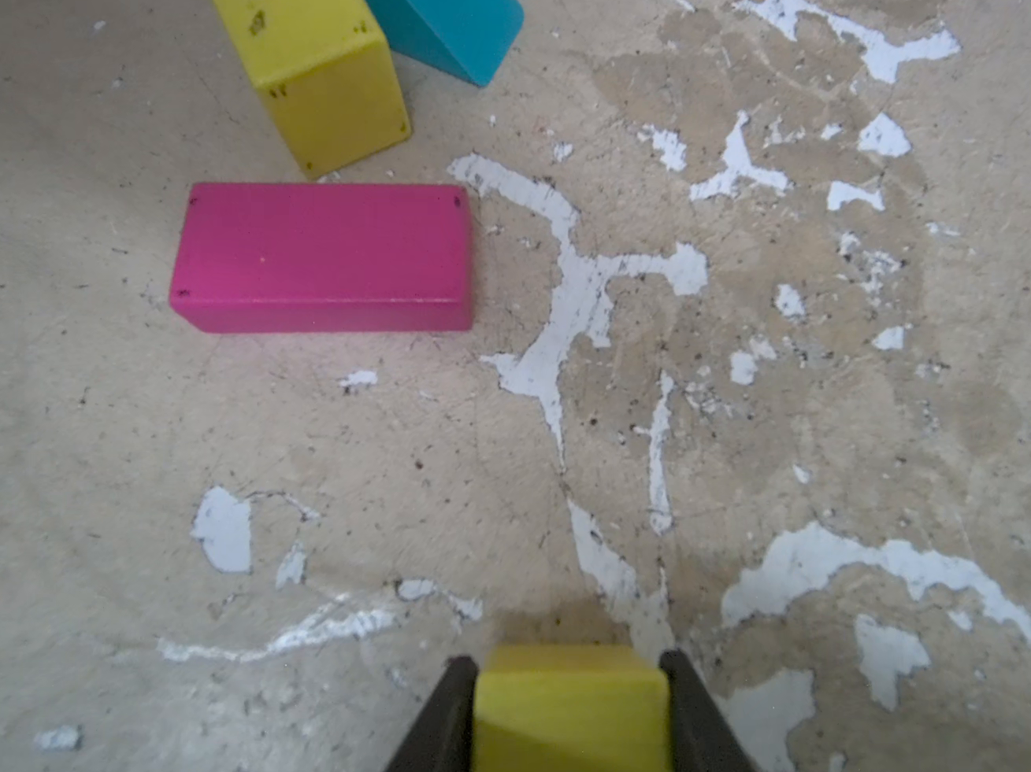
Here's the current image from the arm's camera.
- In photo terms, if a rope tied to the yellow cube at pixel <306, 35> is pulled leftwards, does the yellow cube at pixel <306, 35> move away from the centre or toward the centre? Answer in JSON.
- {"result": "away from the centre"}
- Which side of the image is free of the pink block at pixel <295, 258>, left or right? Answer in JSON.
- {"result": "right"}
